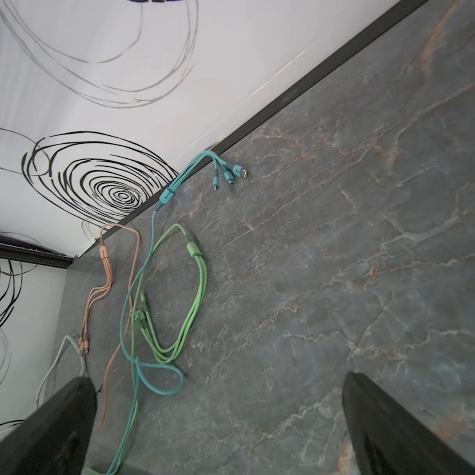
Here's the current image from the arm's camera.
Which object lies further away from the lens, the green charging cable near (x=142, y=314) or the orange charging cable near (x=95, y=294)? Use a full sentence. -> From the camera's viewpoint, the farther of the green charging cable near (x=142, y=314) and the orange charging cable near (x=95, y=294) is the orange charging cable.
